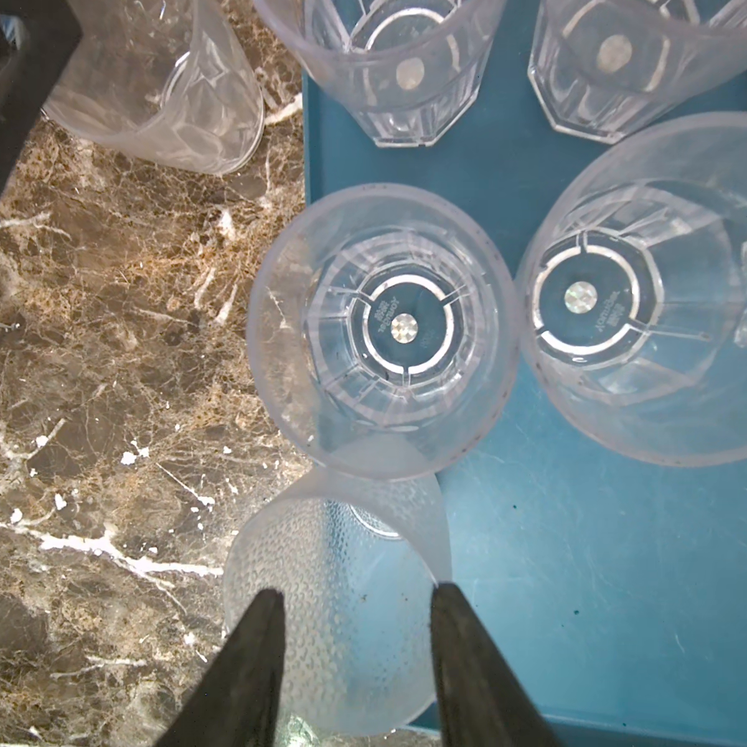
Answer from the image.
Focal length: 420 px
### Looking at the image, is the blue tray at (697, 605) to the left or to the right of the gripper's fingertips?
right

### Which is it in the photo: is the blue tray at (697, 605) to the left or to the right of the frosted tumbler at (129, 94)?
right

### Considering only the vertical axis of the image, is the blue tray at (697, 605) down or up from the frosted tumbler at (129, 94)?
down

